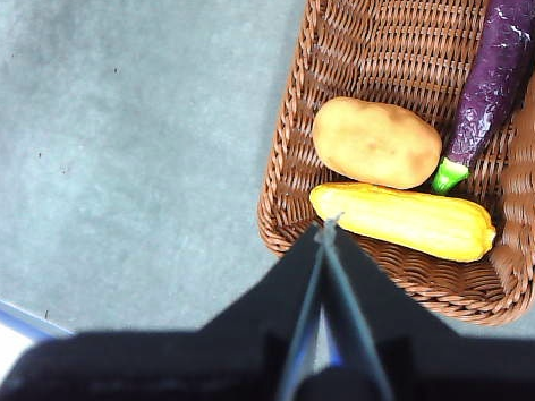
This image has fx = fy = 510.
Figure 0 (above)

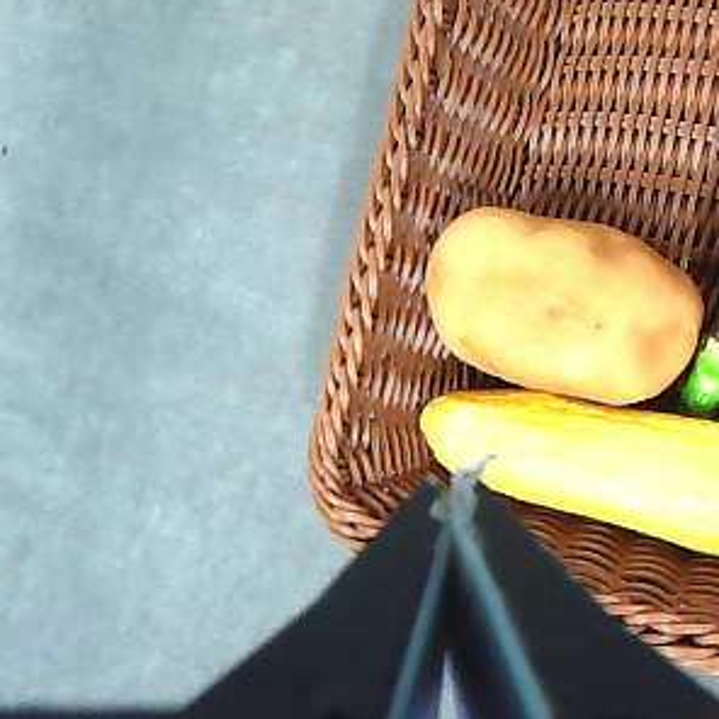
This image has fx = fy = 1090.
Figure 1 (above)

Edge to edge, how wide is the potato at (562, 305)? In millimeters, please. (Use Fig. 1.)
I'd say 56 millimetres.
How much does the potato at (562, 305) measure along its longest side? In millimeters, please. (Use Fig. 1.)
It comes to about 89 millimetres.
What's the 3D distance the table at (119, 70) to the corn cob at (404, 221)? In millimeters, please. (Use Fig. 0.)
Roughly 325 millimetres in a straight line.
